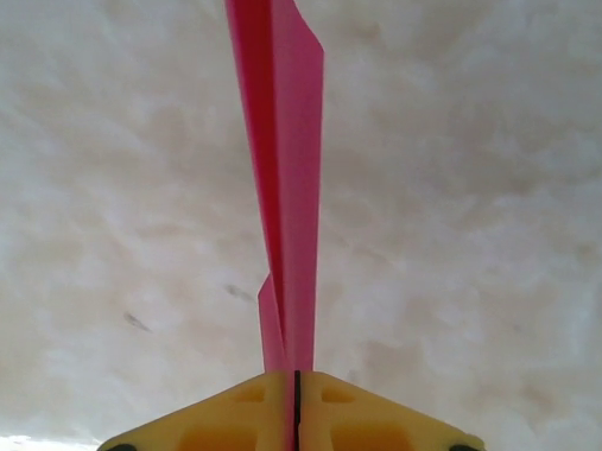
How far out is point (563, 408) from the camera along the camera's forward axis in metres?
0.254

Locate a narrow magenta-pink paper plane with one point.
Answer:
(292,154)

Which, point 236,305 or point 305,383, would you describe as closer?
point 305,383

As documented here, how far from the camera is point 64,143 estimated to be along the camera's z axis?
229 mm

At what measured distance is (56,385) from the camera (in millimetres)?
225

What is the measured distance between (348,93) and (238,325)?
13.4 cm

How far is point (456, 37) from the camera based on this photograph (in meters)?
0.253

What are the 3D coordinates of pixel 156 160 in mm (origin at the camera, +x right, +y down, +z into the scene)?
(-73, -33, 234)

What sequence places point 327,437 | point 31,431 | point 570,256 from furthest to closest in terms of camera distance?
point 570,256 > point 31,431 > point 327,437

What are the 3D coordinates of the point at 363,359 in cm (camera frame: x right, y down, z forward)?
(3.2, 6.9, 24.3)

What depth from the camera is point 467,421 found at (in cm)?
24.8

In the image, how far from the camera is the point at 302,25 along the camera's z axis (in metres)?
0.244

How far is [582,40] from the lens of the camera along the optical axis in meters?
0.262

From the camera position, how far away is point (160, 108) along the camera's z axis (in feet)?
0.770

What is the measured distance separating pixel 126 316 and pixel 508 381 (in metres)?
0.202

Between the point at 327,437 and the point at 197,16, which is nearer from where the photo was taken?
the point at 327,437

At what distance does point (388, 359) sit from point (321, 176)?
0.332ft

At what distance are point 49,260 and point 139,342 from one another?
2.36 inches
